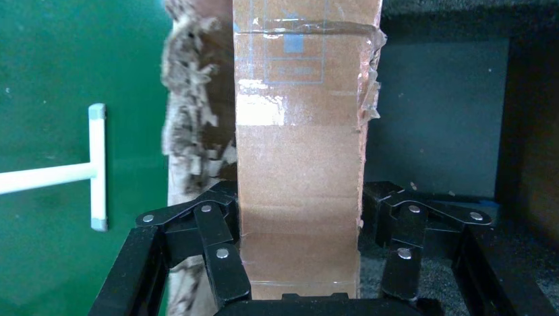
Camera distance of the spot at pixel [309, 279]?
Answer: 0.135 meters
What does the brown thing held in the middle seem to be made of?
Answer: It seems to be made of cardboard.
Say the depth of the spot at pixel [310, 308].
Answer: 0.073 meters
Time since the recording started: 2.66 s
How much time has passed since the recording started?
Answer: 2.66 seconds have passed since the recording started.
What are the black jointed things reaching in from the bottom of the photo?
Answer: Gripper fingers
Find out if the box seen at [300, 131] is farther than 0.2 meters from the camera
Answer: No
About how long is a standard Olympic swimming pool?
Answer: A standard Olympic swimming pool is 50 metres long.
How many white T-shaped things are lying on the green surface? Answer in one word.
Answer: One
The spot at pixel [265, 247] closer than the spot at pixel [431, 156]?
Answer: Yes
